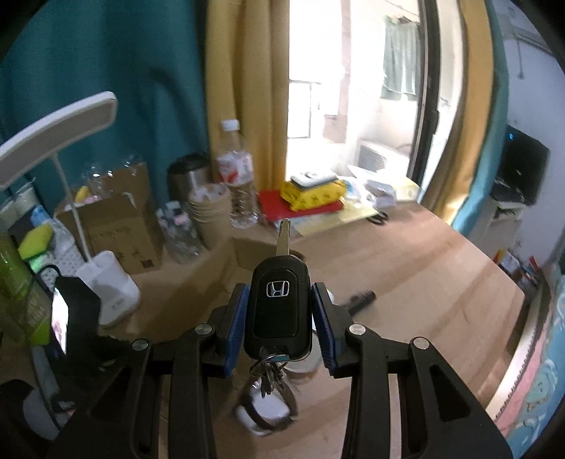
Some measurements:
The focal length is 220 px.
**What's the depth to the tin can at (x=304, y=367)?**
around 18.3 cm

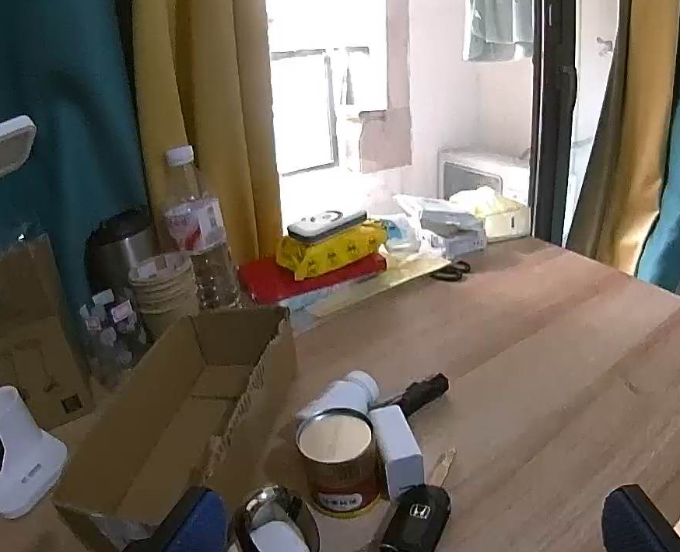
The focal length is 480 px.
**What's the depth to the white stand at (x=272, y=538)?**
around 27.6 cm

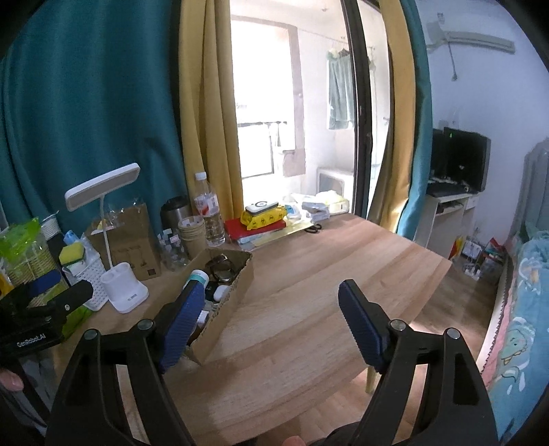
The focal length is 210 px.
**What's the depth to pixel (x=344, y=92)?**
around 158.2 cm

